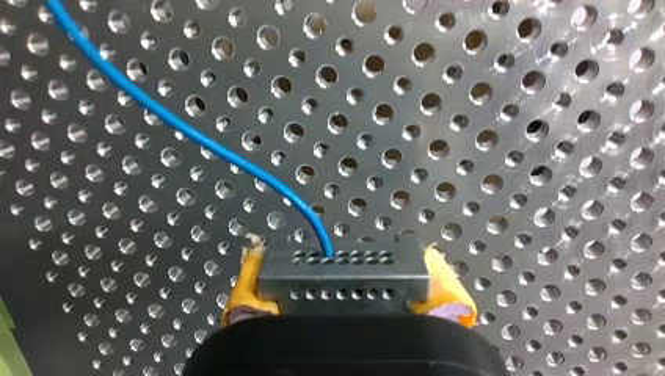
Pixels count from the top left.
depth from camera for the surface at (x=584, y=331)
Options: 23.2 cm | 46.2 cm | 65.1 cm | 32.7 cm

23.2 cm

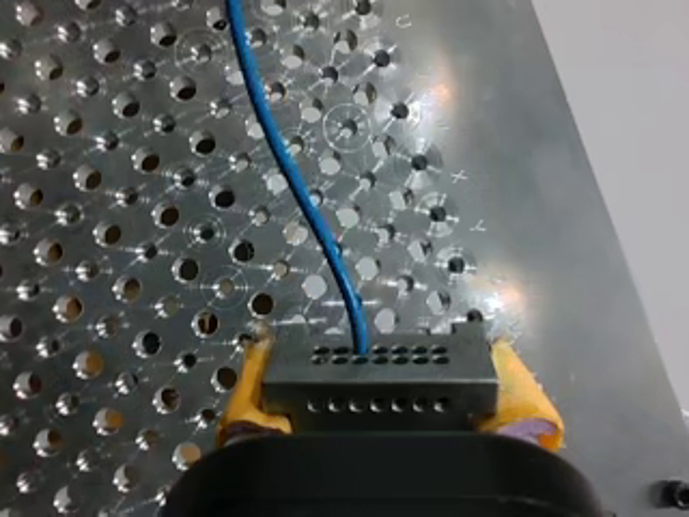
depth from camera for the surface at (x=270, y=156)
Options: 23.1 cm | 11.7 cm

23.1 cm

